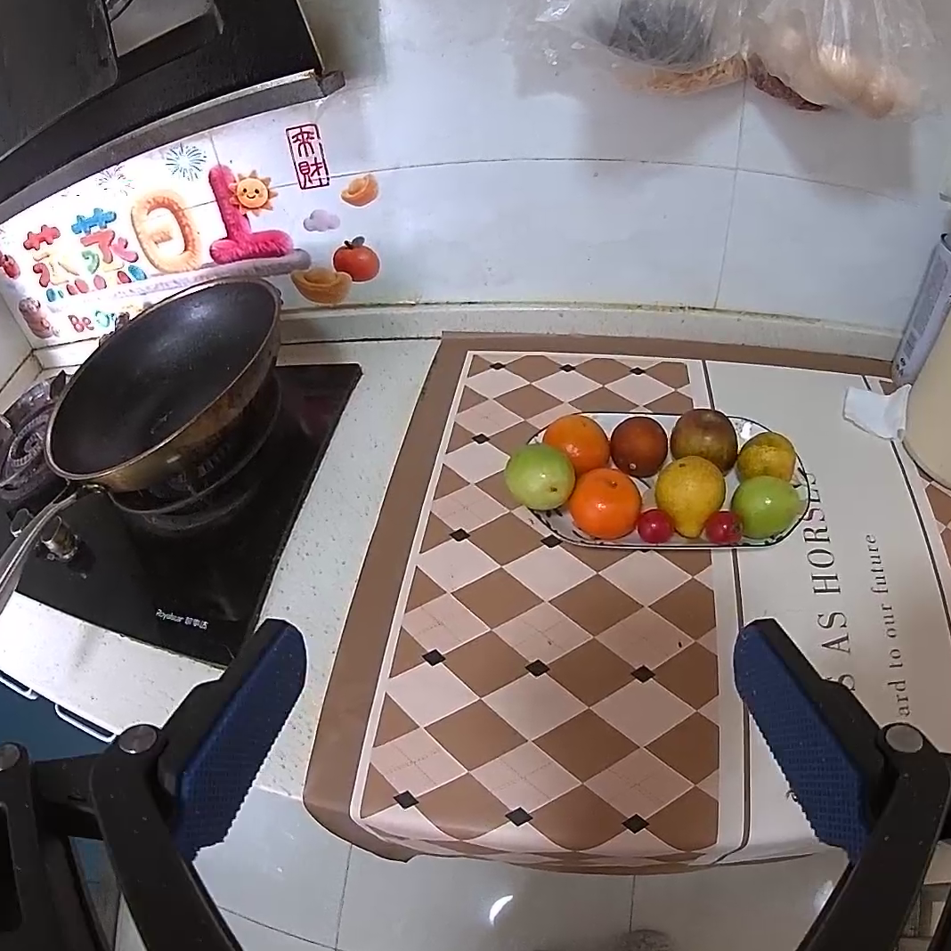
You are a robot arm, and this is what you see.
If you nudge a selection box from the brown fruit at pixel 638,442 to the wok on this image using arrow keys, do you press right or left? Left
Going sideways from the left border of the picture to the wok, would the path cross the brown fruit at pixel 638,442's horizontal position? No
